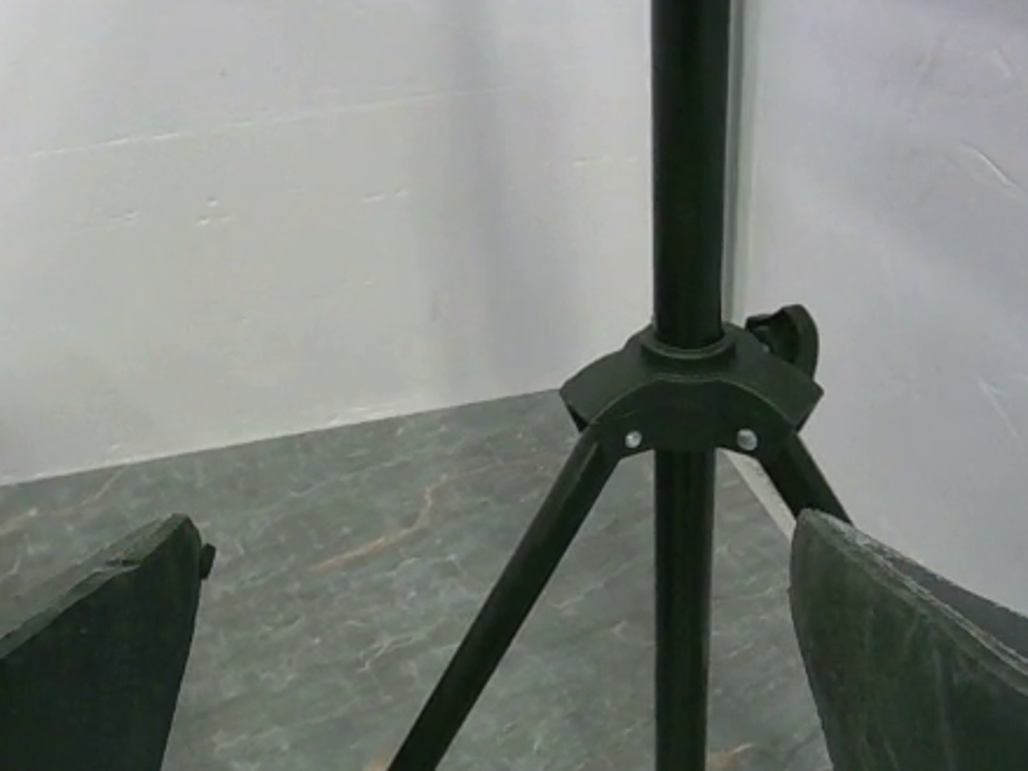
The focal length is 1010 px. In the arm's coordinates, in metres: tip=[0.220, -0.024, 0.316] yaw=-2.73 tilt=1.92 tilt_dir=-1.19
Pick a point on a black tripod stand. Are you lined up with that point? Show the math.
Black tripod stand: at (687, 394)
Where the gripper would land if lowered vertically: below the picture
Error right in the picture ≈ 0.046 m
Error up in the picture ≈ 0.116 m
Picture right, in the arm's axes = (cos(yaw), sin(yaw)) = (cos(-2.73), sin(-2.73)) = (-0.916, -0.400)
Picture up, in the arm's axes = (-sin(yaw), cos(yaw)) = (0.400, -0.916)
Move = error right × picture right + error up × picture up = 0.046 × (-0.916, -0.400) + 0.116 × (0.400, -0.916) = (0.004, -0.125) m
Goal = tip + move = (0.220, -0.024) + (0.004, -0.125) = (0.224, -0.149) m
Distance to move = √(0.004² + (-0.125)²) = 0.125 m
Lined up (within 0.02 m)? 0.125 ≥ 0.02, so no
